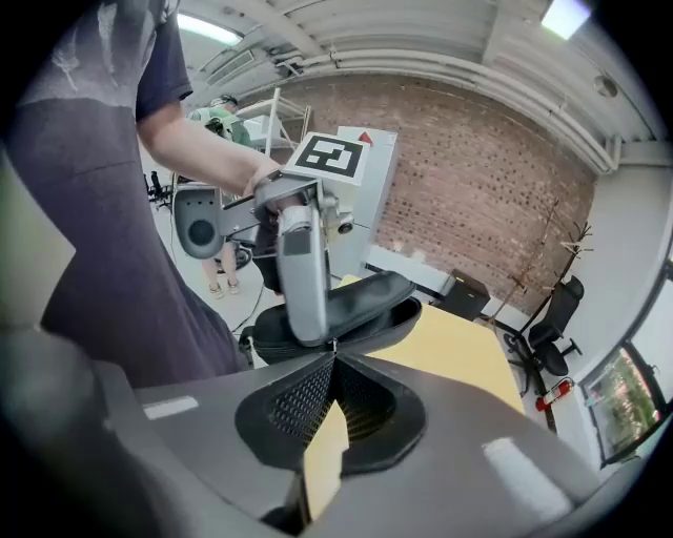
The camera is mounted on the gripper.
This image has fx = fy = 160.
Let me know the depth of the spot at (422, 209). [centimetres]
155.1 cm.
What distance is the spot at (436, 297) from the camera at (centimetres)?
172.1 cm.
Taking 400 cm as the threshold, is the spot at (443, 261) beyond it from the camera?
No.
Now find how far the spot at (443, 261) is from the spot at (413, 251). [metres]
0.367 m.
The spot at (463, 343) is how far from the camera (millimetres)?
349 mm.
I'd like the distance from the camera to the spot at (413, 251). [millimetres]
1779 mm.
